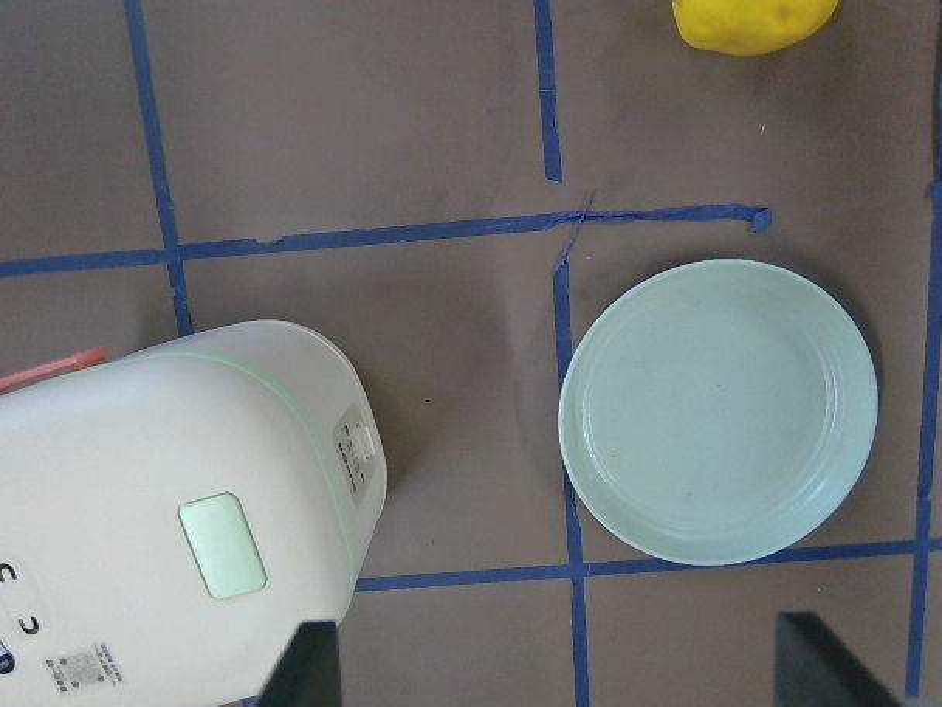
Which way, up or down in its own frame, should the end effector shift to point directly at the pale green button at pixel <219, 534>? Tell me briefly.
You'd move down.
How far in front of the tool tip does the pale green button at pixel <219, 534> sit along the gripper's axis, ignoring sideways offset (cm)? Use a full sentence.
Moving straight along its axis, the tool tip reaches the level of the pale green button at pixel <219, 534> after 13.6 centimetres.
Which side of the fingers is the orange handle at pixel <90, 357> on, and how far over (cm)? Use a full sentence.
In the left-right direction, the orange handle at pixel <90, 357> is displaced from the claw by 20.0 centimetres left.
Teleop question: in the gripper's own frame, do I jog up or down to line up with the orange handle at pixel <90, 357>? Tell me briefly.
Shift up.
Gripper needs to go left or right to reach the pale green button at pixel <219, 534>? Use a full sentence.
With the gripper as reference, the pale green button at pixel <219, 534> sits to the left.
